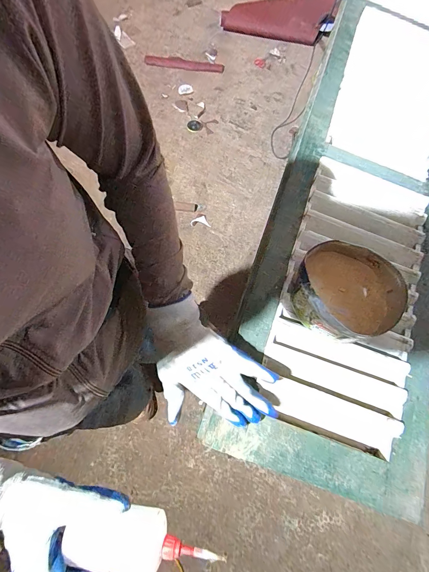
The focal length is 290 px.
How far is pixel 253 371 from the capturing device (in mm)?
397

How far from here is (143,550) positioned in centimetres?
27.1

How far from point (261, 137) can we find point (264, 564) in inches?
77.24

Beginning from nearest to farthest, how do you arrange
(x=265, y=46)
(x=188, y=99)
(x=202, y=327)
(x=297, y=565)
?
(x=202, y=327) → (x=297, y=565) → (x=188, y=99) → (x=265, y=46)

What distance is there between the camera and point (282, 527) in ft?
3.441

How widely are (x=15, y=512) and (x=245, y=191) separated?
1516 millimetres

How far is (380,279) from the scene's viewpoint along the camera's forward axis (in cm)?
45.5

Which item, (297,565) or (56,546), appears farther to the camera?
(297,565)

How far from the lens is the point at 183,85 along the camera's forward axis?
5.832 ft

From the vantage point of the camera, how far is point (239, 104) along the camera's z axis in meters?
1.760

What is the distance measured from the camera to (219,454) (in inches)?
44.80

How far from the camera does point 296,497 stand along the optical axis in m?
1.088

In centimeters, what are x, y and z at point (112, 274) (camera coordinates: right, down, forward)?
(-11.9, -1.3, 34.2)

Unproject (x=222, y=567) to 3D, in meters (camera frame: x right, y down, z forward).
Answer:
(0.026, 0.987, 1.024)

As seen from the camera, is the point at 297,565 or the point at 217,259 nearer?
the point at 297,565

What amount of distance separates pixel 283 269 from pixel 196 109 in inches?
63.08

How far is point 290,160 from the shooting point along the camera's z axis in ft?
1.898

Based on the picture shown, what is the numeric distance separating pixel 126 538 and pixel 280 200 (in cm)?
52.5

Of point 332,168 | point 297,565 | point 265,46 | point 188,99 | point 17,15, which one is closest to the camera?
point 17,15

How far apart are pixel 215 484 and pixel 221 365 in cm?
94.3

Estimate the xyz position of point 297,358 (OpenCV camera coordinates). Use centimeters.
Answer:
(12.6, 11.1, 44.7)

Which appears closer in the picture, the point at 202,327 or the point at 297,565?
the point at 202,327

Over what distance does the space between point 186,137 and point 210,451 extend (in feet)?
5.097
